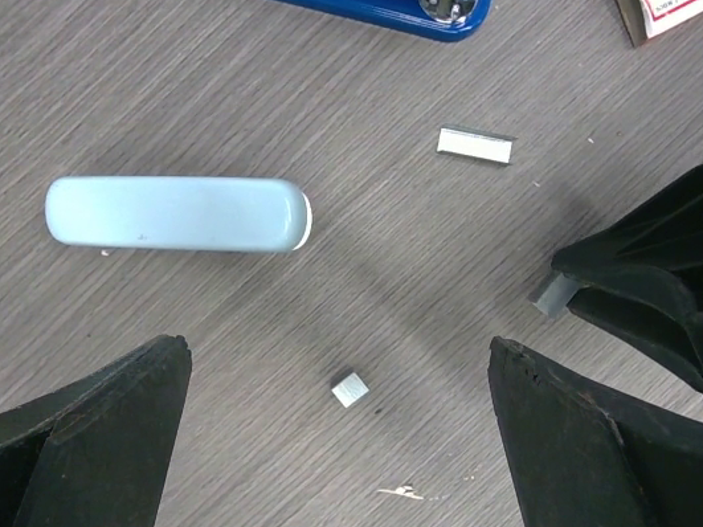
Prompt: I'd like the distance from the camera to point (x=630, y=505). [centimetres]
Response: 7.6

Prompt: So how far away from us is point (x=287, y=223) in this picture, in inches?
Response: 7.6

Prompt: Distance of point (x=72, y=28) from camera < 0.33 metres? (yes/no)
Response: yes

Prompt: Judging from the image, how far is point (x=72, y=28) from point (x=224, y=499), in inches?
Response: 9.2

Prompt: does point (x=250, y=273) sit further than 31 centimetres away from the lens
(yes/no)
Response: no

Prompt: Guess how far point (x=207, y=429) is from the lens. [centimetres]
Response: 24.9

